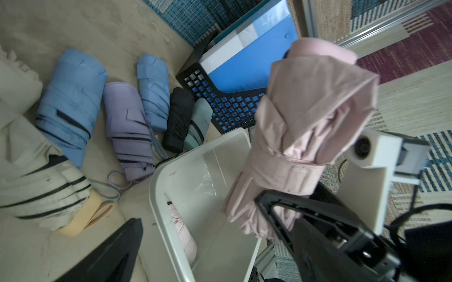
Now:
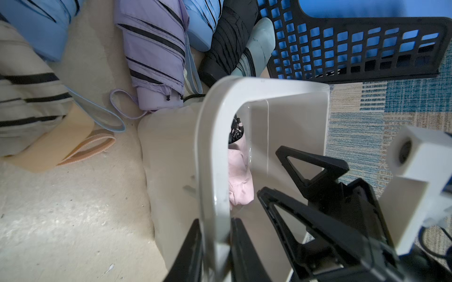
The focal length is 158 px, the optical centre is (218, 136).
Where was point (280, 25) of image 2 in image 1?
[211, 100]
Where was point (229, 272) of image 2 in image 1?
moved
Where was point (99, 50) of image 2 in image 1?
[99, 153]
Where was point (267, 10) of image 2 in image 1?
[200, 93]
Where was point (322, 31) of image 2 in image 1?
[236, 99]
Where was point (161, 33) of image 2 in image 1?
[136, 135]
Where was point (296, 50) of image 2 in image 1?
[226, 111]
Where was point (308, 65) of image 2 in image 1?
[238, 117]
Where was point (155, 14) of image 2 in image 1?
[131, 127]
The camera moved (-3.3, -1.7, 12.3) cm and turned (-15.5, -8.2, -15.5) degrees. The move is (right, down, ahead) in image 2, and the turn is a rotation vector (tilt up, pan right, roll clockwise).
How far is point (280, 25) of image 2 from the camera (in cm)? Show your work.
In image 1: (211, 100)
Lens distortion: small, but non-square pixels can throw off triangulation
Estimated depth: about 31.1 cm
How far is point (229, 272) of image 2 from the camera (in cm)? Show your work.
In image 1: it moved, so can't triangulate
Estimated depth: about 7.2 cm
